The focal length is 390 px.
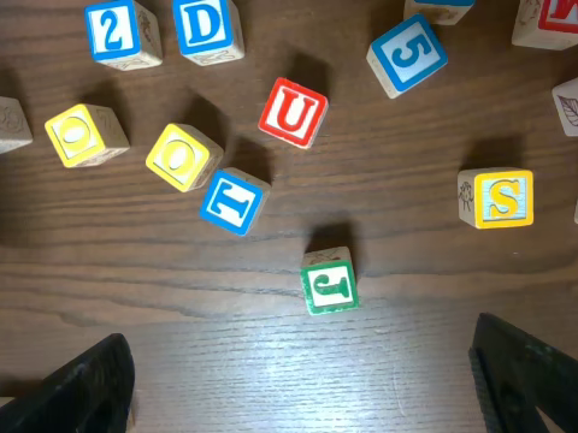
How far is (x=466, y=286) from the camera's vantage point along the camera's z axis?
0.247 metres

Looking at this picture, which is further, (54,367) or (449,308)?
(54,367)

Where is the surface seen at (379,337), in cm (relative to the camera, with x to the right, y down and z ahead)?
(6.1, 8.1, 26.0)

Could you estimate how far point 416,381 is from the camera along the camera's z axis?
26.2cm

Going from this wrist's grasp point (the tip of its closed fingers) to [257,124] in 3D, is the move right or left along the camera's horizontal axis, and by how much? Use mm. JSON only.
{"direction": "left", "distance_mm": 20}

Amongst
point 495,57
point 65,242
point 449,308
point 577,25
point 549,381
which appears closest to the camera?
point 549,381

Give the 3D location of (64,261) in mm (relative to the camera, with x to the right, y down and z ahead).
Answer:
(-160, 32, 278)

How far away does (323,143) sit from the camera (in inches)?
9.53

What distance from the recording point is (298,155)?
0.245 meters

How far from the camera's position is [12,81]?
0.850ft

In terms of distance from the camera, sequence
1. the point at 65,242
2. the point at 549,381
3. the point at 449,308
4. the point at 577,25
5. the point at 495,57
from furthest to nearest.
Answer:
the point at 65,242, the point at 449,308, the point at 495,57, the point at 577,25, the point at 549,381

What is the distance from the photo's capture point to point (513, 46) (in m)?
0.220

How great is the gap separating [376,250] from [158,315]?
15.8 cm

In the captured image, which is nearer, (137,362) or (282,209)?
(282,209)

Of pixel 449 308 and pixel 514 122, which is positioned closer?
pixel 514 122

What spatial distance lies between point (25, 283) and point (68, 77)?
5.97 inches

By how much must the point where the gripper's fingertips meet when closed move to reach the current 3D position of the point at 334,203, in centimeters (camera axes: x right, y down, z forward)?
(2.9, -4.2, 15.3)

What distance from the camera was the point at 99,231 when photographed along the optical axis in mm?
271

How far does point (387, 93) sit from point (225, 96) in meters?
0.099

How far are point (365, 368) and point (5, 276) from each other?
0.881ft

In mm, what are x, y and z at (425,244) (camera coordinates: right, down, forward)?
(86, 18, 245)

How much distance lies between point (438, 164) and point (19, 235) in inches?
11.45

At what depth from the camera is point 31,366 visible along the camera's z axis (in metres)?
0.298

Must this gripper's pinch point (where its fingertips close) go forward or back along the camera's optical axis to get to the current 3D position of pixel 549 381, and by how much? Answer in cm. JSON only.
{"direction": "back", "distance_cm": 2.8}

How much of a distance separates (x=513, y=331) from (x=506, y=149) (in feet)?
0.597

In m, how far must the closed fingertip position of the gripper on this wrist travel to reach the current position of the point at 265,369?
0.194

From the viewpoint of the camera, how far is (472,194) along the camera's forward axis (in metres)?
0.210
